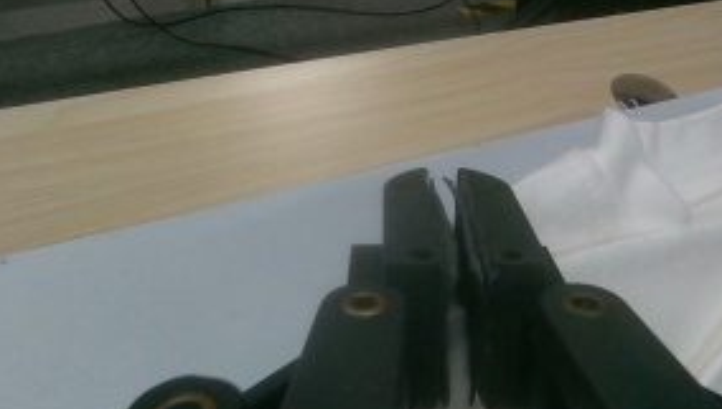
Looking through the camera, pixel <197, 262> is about 21.0 cm away.
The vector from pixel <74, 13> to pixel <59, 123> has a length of 121.2 cm.
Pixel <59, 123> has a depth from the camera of 27.0 cm.
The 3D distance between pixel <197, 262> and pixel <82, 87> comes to 111.6 cm.
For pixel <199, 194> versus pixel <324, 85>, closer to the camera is pixel <199, 194>.
